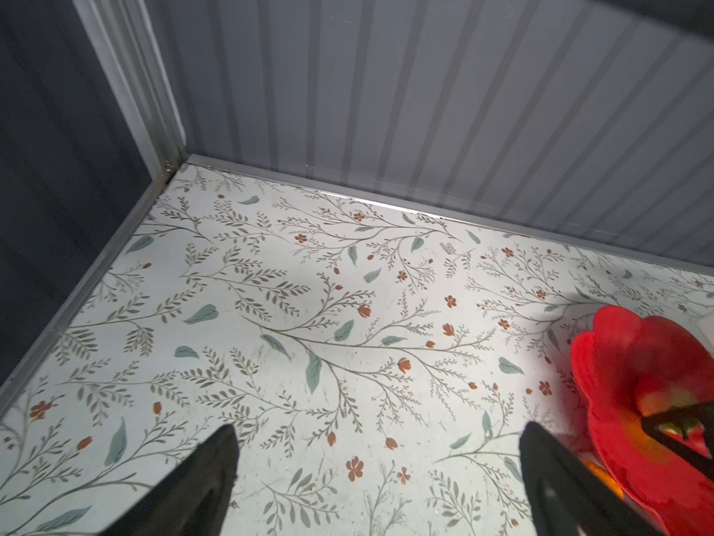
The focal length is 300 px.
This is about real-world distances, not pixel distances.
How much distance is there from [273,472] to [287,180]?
36.4 centimetres

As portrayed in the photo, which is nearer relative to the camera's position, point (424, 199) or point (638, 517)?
point (638, 517)

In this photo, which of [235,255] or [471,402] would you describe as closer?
[471,402]

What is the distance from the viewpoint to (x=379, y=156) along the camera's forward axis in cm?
46.3

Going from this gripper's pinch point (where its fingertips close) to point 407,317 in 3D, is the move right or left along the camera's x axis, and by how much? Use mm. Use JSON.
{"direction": "right", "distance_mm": 56}

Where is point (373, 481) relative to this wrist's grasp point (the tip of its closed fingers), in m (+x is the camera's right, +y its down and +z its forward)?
(0.010, 0.127, 0.173)

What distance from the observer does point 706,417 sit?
238 millimetres

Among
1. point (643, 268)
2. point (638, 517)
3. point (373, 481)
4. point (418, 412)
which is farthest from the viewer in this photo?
point (643, 268)

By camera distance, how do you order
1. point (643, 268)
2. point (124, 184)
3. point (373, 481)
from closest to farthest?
point (373, 481) → point (124, 184) → point (643, 268)

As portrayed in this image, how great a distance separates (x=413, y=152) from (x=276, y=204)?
0.214 meters

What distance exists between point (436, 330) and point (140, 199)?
17.56 inches

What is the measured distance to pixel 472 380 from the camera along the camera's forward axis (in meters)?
0.331

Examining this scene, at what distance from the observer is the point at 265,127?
451mm

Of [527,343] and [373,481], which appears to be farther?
[527,343]

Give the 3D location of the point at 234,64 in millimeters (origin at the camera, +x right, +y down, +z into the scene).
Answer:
(-151, -240, 390)

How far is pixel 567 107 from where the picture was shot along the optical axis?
37.3 cm

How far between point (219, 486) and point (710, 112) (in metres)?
0.608

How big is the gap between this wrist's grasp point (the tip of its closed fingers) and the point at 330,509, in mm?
212

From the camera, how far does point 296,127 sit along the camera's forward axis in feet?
1.454

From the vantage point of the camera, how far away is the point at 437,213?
0.490 metres

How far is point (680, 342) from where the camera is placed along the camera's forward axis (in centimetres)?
35.0

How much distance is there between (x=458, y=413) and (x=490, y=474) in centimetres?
5.6

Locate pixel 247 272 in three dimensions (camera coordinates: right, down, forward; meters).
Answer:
(-0.127, 0.005, 0.366)

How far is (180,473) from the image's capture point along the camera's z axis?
2.97 inches

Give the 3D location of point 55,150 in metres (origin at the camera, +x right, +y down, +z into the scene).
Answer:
(-0.304, -0.111, 0.328)

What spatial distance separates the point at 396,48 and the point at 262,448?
0.419m

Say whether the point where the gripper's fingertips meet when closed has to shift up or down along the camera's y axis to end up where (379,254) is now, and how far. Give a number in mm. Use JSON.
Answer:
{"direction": "up", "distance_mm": 68}
